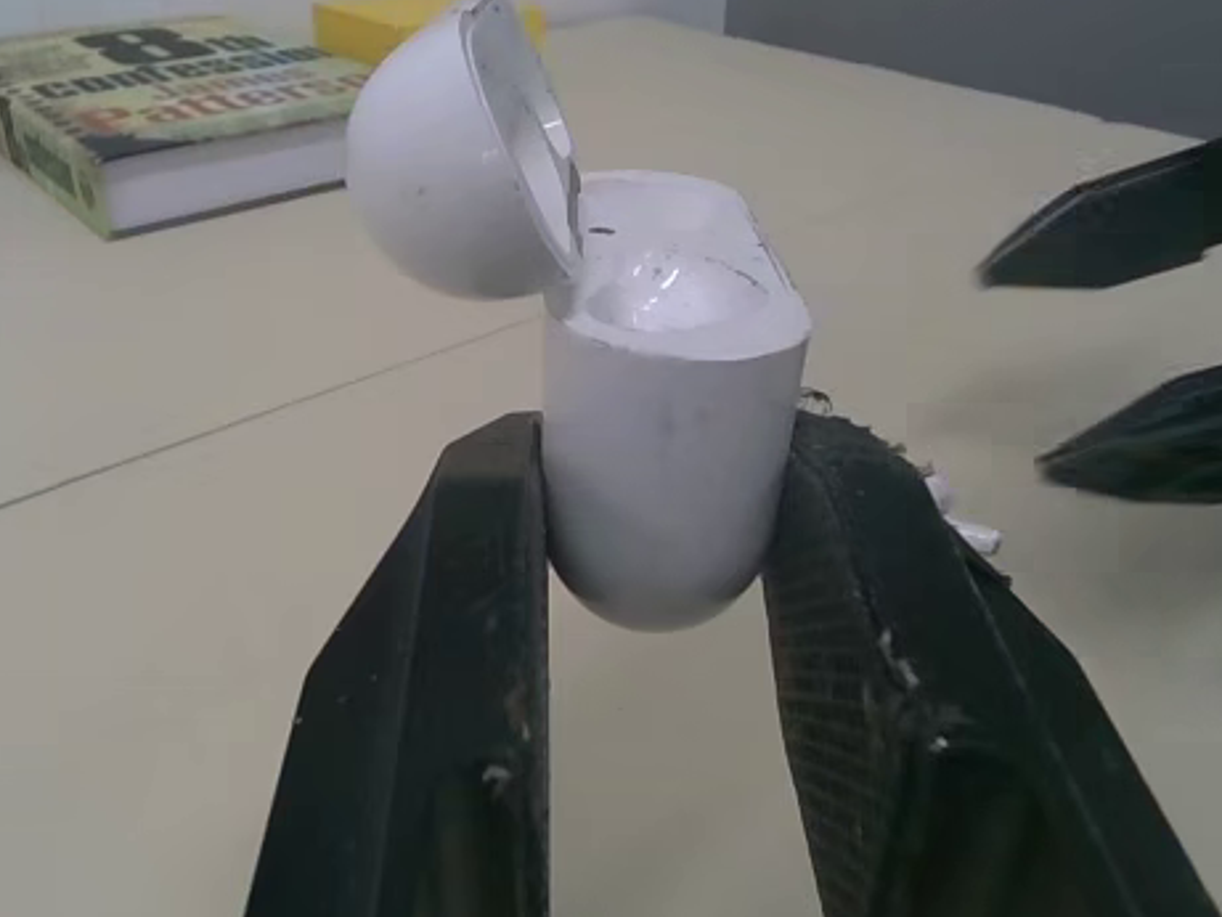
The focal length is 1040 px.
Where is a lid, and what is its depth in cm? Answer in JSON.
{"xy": [465, 176], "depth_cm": 7.3}
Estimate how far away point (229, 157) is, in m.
0.446
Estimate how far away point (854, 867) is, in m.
0.067
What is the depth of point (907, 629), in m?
0.064
